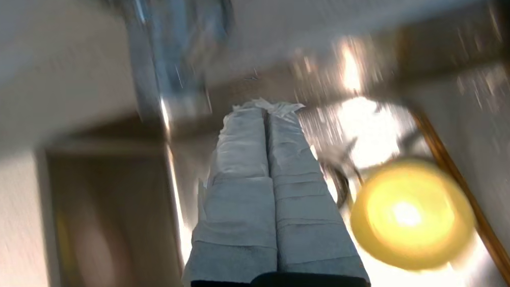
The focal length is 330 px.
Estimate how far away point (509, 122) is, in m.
0.338
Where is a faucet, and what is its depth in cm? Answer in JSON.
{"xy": [173, 8], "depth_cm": 20.5}
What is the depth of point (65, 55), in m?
0.350
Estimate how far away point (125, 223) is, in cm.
46.8
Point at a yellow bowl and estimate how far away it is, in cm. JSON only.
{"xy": [413, 220], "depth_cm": 37.6}
